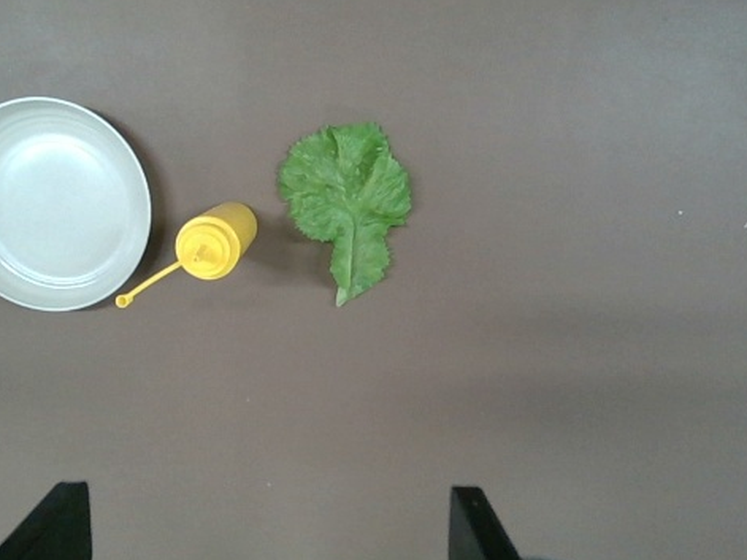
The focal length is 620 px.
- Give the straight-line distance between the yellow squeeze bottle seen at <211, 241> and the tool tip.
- 29.2 centimeters
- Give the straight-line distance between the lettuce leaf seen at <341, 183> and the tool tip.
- 42.7 centimeters
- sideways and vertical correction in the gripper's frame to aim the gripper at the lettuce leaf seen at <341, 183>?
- right by 3.8 centimeters, then up by 9.9 centimeters
